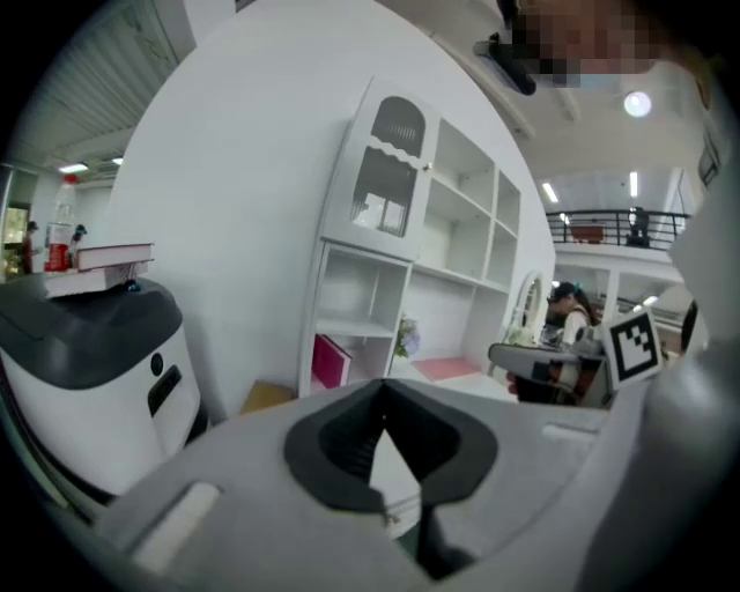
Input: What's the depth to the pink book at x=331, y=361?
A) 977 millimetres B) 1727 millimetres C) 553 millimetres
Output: C) 553 millimetres
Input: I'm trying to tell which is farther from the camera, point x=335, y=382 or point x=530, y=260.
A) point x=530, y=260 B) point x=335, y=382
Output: A) point x=530, y=260
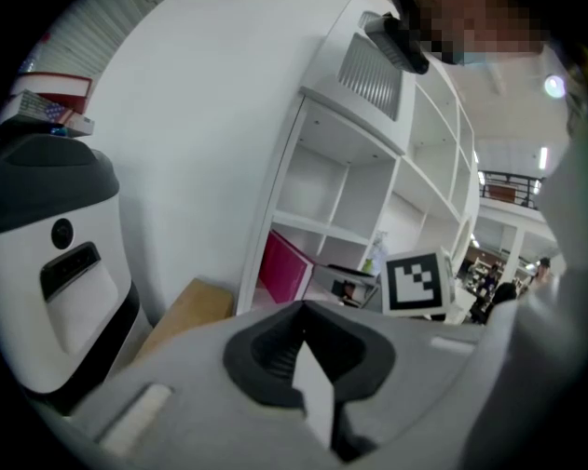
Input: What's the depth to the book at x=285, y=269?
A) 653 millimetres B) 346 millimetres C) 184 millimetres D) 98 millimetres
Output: B) 346 millimetres
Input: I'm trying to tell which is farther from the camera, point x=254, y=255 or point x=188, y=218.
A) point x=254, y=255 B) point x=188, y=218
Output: B) point x=188, y=218
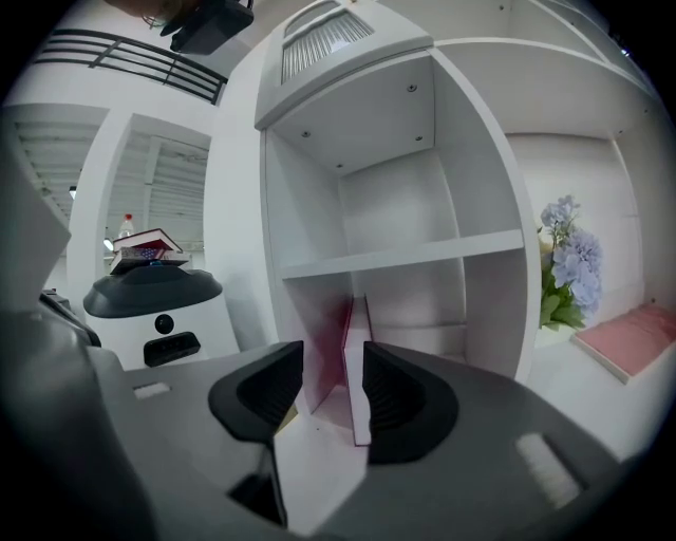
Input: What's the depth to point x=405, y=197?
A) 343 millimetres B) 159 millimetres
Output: A) 343 millimetres
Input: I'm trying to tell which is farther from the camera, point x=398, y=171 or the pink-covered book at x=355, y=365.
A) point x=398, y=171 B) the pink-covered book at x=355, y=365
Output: A) point x=398, y=171
